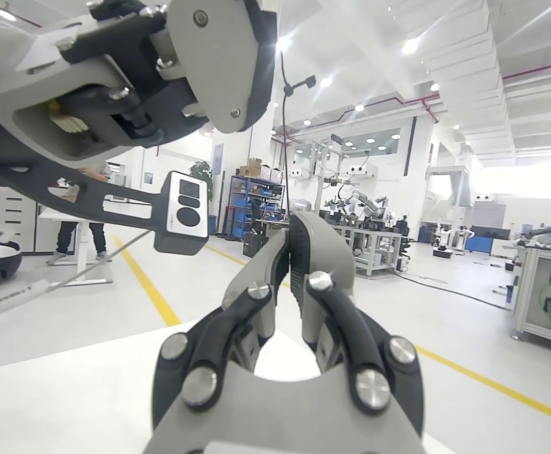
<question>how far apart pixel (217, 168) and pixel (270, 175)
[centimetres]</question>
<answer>Roughly 136.3 cm.</answer>
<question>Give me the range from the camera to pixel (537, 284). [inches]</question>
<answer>About 81.3 in.</answer>
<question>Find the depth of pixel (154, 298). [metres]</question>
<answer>It's about 2.185 m away.</answer>
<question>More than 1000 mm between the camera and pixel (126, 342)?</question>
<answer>No.</answer>
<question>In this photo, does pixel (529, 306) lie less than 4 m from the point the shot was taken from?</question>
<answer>Yes.</answer>
